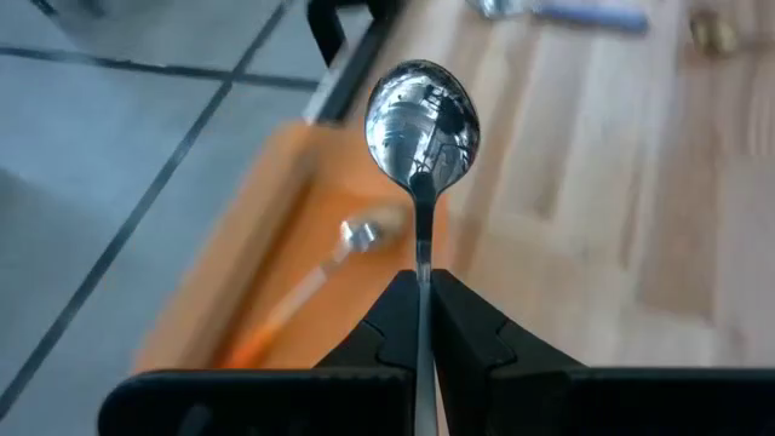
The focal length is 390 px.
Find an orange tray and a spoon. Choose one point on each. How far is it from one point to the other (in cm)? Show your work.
Orange tray: pixel (316, 182), depth ≈ 30.5 cm
Spoon: pixel (372, 229), depth ≈ 27.0 cm
Offset in the image plane ≈ 5.8 cm
Depth offset = 30.5 - 27.0 = 3.5 cm
Distance = sqrt(offset in the image plane^2 + depth offset^2) = sqrt(5.8^2 + 3.5^2) = 6.8 cm
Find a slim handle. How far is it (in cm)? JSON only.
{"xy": [620, 18], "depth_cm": 32.3}
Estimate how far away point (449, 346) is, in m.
0.079
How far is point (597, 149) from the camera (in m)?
0.274
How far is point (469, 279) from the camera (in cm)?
25.2
